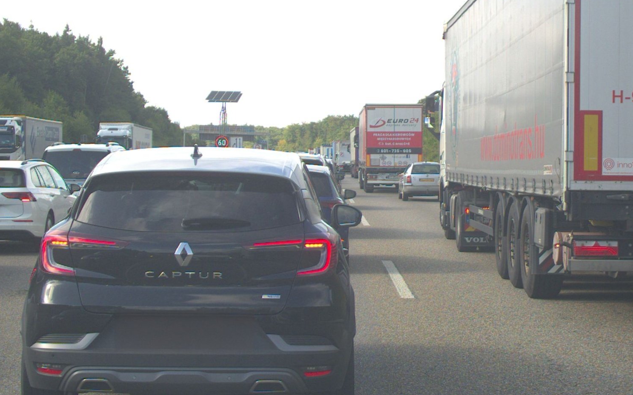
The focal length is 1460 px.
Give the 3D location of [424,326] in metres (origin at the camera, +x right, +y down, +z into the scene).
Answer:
(0.97, 1.15, 13.11)

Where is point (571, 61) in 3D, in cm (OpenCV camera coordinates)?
(225, -119, 1280)

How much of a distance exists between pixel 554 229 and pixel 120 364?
315 inches

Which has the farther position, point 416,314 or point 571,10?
point 416,314

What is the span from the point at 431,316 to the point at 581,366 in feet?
11.0

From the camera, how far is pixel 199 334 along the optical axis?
24.0 ft

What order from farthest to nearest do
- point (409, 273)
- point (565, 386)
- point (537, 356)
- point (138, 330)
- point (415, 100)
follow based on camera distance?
point (415, 100) → point (409, 273) → point (537, 356) → point (565, 386) → point (138, 330)

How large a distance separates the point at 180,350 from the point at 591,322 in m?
6.62

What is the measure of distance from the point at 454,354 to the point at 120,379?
14.8ft

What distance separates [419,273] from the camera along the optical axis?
19313 mm

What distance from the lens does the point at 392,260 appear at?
21.6 meters

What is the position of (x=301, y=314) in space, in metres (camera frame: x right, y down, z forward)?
(-0.07, 0.58, 7.29)

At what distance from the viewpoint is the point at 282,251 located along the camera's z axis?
7.37m

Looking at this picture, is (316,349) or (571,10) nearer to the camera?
(316,349)

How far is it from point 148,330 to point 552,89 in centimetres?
660

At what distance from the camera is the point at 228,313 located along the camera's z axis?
731 cm

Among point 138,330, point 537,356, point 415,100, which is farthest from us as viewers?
point 415,100

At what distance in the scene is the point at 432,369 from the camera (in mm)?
10492

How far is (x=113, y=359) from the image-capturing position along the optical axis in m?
7.42

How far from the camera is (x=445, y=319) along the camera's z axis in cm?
1369

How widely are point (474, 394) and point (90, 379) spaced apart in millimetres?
3013

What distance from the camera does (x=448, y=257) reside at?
22632 mm

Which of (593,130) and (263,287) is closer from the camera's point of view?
(263,287)
